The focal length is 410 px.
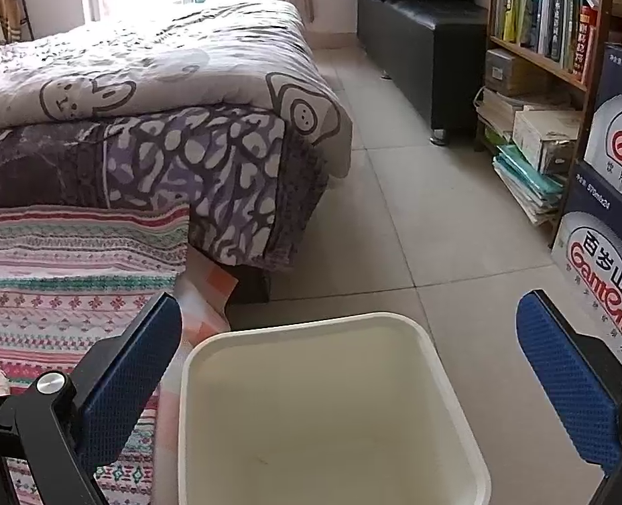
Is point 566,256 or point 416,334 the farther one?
point 566,256

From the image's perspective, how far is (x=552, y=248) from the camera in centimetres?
78.6

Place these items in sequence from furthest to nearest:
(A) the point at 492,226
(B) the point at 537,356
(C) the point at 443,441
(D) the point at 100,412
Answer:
(A) the point at 492,226 > (C) the point at 443,441 > (B) the point at 537,356 > (D) the point at 100,412

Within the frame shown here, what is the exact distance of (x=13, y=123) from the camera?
614 millimetres

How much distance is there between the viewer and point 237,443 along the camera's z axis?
45.7 centimetres

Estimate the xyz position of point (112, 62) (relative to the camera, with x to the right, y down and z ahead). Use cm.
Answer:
(-40.2, -35.1, 68.3)

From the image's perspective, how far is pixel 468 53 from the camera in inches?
39.14

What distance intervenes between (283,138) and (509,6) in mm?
743

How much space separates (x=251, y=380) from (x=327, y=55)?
2.13 meters

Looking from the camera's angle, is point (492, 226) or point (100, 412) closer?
point (100, 412)

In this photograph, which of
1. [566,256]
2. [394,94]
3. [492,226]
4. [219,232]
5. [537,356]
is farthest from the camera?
[394,94]

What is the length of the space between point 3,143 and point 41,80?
0.470 feet

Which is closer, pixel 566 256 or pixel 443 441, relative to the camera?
pixel 443 441

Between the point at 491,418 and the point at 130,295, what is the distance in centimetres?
52.3

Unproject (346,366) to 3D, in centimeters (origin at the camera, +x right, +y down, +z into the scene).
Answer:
(3.4, 11.7, 41.4)

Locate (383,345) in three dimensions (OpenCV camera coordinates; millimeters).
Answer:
(69, 94, 399)

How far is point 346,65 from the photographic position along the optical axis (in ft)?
6.47

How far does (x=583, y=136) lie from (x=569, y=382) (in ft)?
2.48

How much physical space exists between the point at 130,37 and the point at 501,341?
129.3 cm

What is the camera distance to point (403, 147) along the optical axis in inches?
48.52

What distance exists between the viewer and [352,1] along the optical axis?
2142 mm

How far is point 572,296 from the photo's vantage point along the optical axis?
27.77 inches

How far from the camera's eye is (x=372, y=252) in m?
0.87
